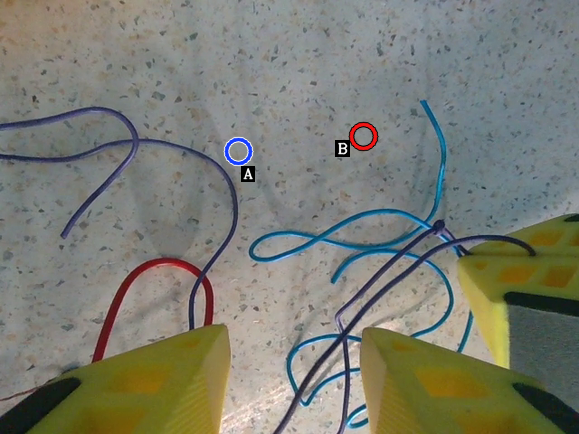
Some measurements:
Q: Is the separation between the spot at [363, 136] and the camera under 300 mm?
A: Yes.
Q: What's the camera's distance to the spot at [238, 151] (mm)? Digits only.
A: 148
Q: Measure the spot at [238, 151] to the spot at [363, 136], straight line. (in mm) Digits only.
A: 56
